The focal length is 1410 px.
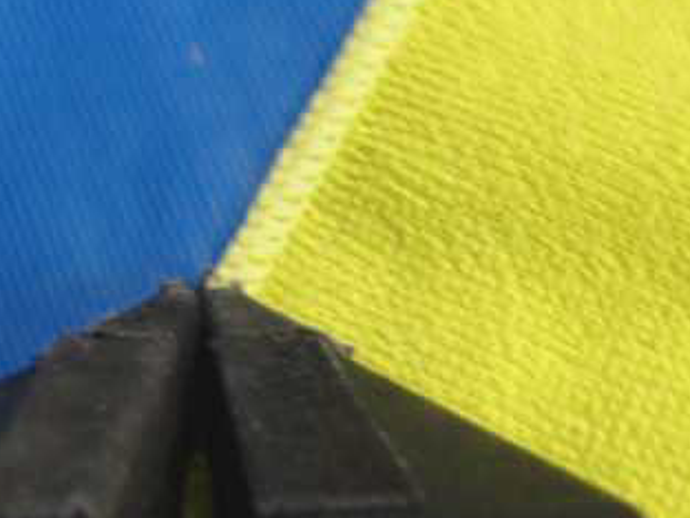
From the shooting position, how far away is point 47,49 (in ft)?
0.49

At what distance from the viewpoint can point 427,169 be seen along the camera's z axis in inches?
6.33

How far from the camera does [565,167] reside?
6.36 inches

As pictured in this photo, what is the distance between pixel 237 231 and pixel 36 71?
2.9 centimetres

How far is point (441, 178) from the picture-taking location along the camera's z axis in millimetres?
161

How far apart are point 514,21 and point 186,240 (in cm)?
4.6

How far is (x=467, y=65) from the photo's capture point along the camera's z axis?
16.4 cm

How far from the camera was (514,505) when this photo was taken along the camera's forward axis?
3.17 inches

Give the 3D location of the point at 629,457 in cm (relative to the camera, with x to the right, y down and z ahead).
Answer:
(3.1, 2.1, 15.6)

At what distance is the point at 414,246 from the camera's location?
159 mm

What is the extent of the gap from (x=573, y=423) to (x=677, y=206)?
0.03m

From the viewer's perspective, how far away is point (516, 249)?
160mm

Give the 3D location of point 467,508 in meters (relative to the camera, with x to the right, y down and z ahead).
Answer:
(0.007, 0.014, 0.080)

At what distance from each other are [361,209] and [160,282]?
0.02 m

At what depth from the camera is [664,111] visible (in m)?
0.16

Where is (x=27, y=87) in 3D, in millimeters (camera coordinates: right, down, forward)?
(-35, -19, 152)

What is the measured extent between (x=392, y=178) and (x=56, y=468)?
0.08 meters

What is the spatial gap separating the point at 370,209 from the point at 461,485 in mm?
78
